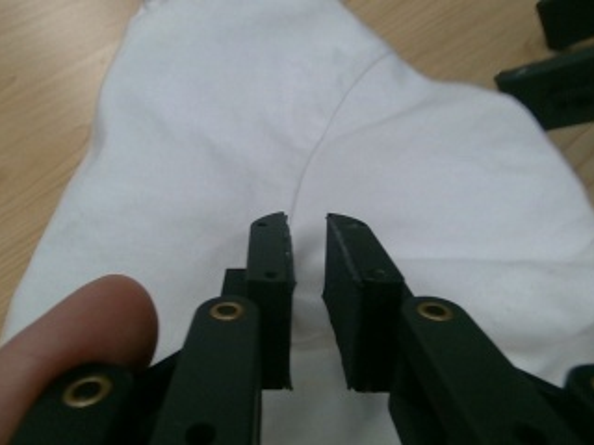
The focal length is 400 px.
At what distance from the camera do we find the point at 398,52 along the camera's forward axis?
197mm

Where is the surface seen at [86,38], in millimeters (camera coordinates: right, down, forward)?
(-118, -103, 216)

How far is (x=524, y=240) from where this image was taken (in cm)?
10.5

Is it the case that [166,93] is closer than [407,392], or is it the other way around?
[407,392]

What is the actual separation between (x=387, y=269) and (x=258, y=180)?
0.246ft

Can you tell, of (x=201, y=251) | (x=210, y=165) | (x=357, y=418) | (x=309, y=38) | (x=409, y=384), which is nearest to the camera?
(x=409, y=384)

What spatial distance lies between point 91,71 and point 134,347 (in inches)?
7.30

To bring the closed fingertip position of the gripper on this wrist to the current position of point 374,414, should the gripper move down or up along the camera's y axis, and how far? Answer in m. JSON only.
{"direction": "down", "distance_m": 0.037}

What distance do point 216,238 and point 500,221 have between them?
8.0 cm

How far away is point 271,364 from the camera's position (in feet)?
0.25

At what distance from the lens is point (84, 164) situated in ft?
0.48

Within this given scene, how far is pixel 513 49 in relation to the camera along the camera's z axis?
195mm

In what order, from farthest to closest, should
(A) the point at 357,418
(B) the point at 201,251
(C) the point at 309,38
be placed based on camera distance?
(C) the point at 309,38 → (B) the point at 201,251 → (A) the point at 357,418

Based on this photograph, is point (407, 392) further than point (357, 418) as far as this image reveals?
No

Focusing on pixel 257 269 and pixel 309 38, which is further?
pixel 309 38

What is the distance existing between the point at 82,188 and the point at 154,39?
0.286ft

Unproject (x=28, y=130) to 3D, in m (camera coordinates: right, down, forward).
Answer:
(-0.125, -0.043, 0.179)

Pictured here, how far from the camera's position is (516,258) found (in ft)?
0.34

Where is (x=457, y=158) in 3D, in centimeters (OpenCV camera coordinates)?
(4.7, -1.9, 12.1)

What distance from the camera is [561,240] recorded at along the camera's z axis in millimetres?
104

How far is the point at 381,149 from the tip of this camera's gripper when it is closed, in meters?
0.05

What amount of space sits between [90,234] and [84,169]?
0.104 ft

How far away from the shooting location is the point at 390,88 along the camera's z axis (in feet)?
0.54

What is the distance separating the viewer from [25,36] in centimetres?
22.1

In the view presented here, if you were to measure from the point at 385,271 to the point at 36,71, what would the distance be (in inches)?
8.58

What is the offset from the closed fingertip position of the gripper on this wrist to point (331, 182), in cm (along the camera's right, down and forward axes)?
(0.9, -2.1, 2.0)

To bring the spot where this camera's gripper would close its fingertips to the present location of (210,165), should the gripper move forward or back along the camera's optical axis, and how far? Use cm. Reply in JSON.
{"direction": "forward", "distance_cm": 3.1}
